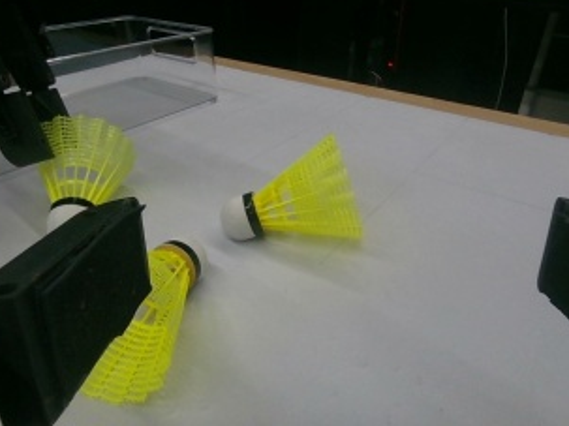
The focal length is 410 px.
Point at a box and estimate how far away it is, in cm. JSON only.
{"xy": [132, 64], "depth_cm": 36.8}
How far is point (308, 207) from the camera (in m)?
0.229
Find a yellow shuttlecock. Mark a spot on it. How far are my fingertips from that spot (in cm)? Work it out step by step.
Where the fingertips would meet: at (341, 224), depth ≈ 11.2 cm
Yellow shuttlecock: at (132, 366), depth ≈ 14.7 cm
Forward = object depth − fingertip depth = 14.7 − 11.2 = 3.5 cm
Right of the fingertips ≈ -7.3 cm
Down from the fingertips ≈ 5.4 cm
Total distance = √(forward² + right² + down²) = √(3.5² + (-7.3)² + 5.4²) = 9.7 cm
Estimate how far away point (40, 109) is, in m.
0.258
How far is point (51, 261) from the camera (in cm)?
5.9
